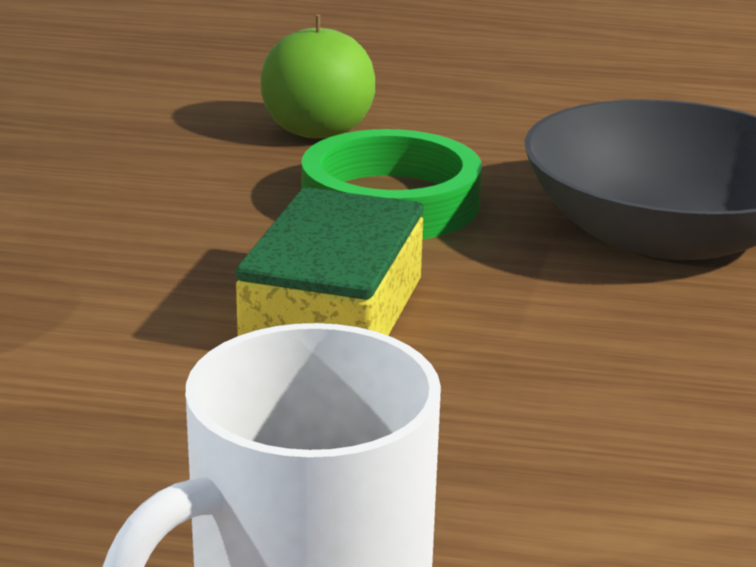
depth reading for the surface at (277, 373) = 41.6 centimeters
depth margin the bowl at pixel (652, 173) over the sponge at pixel (332, 263) = 17.3 centimeters
3D dist the surface at (679, 126) to the bowl at pixel (652, 173) = 3.2 centimeters
nearer to lens (the surface at (207, 456) / the surface at (679, 126)) = The surface at (207, 456)
measured depth of the surface at (435, 438) = 38.1 centimeters
the surface at (522, 549) camera range = 49.8 centimeters
depth of the surface at (424, 247) = 71.4 centimeters
the surface at (309, 482) depth (from camera) = 35.6 centimeters
